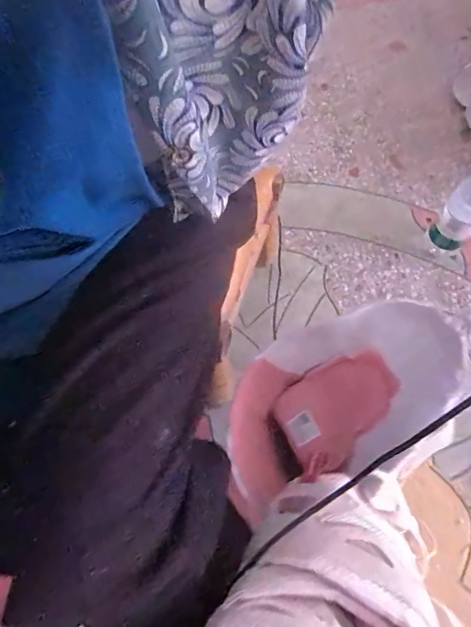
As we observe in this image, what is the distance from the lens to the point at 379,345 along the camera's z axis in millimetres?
384

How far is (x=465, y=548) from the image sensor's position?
609mm

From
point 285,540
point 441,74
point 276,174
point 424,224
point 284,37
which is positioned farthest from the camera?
point 441,74

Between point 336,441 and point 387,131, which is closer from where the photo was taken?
point 336,441

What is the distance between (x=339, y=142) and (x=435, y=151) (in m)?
0.192

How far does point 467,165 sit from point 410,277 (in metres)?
0.273

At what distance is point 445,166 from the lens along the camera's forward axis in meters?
0.794

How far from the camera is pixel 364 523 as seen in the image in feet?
1.010

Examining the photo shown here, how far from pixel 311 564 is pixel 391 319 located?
195 mm

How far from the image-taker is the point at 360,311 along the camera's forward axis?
1.292ft

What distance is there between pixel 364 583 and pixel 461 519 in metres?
0.438

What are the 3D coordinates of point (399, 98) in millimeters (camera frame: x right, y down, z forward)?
(361, -475, 860)

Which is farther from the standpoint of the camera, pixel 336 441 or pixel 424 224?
pixel 424 224

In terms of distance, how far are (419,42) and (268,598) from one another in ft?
3.663

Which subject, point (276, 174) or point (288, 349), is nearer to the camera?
point (288, 349)

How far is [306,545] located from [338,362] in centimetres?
16.3

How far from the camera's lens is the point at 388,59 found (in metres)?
0.908

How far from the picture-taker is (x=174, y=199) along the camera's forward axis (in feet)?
0.962

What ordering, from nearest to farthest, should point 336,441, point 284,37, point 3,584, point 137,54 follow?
point 137,54, point 284,37, point 3,584, point 336,441

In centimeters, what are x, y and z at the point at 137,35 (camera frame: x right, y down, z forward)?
(-4.4, -12.4, 17.5)

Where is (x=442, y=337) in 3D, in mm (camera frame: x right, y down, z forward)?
(168, 17, 340)

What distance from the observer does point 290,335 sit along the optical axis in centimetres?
43.5

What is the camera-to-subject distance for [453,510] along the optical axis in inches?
24.65
